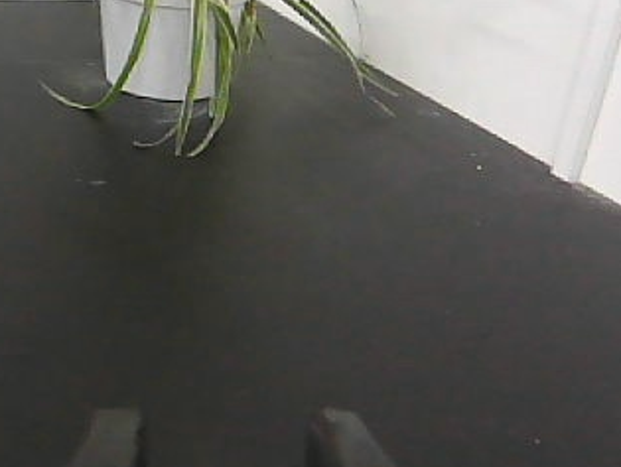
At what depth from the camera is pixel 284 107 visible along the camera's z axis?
111.7 cm

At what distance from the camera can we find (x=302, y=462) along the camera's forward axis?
56.1cm

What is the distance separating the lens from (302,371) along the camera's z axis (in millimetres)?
644

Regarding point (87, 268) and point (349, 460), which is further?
point (87, 268)

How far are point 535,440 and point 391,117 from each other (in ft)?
1.923

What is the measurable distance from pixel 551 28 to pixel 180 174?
42.9 cm

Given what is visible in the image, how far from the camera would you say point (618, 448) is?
0.626 m

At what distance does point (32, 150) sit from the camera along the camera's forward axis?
906 mm

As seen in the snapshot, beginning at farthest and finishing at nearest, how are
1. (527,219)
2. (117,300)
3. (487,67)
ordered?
(487,67)
(527,219)
(117,300)

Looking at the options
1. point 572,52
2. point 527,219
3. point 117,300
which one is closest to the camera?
point 117,300

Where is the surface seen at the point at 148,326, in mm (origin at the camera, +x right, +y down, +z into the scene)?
(-112, 65, 666)

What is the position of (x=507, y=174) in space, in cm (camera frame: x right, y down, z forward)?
(20.4, -6.1, 102.8)

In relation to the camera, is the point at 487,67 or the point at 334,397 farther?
the point at 487,67

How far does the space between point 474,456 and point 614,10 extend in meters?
0.547

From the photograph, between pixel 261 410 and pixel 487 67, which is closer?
pixel 261 410

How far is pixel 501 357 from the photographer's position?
0.701 metres

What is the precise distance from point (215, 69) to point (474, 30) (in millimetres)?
319

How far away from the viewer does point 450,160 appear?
1039 millimetres

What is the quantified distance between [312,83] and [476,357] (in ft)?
1.960

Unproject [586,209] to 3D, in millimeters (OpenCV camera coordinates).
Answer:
(267, -23, 971)

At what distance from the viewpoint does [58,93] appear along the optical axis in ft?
3.459

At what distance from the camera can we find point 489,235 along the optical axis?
2.896 ft

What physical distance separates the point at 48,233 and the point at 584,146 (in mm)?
561
